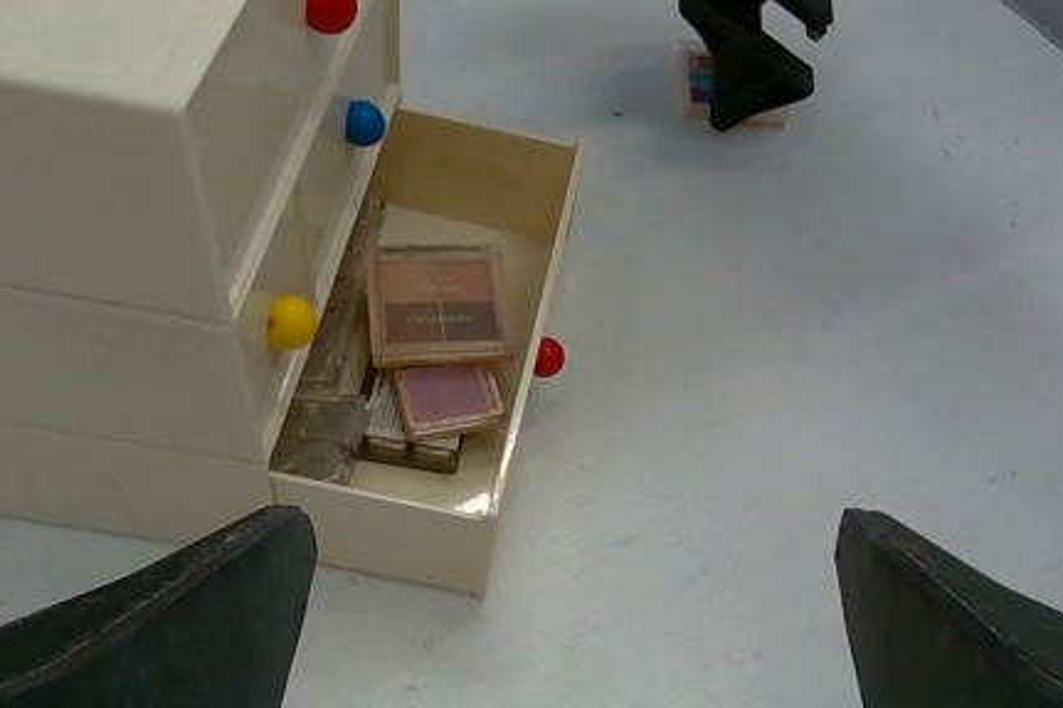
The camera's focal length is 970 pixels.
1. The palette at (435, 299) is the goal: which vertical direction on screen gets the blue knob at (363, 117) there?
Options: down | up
down
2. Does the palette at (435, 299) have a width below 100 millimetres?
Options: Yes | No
Yes
